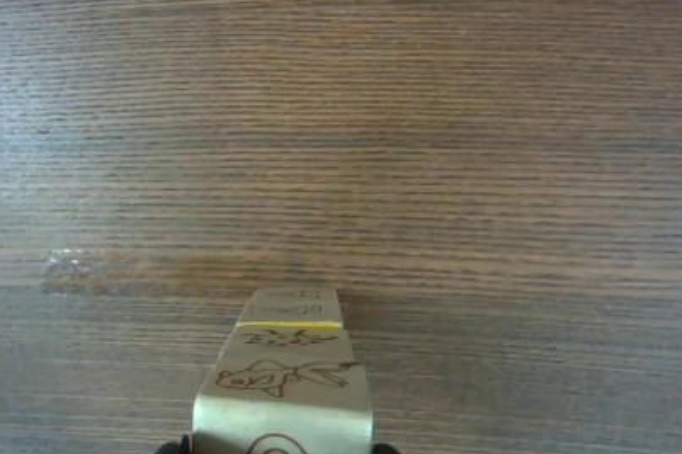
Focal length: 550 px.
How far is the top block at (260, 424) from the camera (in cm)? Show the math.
Actual size ~ 3.0 cm
Opposite edges: (191, 420), (371, 432)
Size in the image = sqrt((371 - 191)**2 + (432 - 420)**2) = 180 px
Distance = focal length * actual size / size in the image = 550 * 3.0 / 180 = 9.2 cm
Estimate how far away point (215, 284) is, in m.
0.213
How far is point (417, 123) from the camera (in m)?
0.200
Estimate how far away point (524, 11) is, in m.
0.191
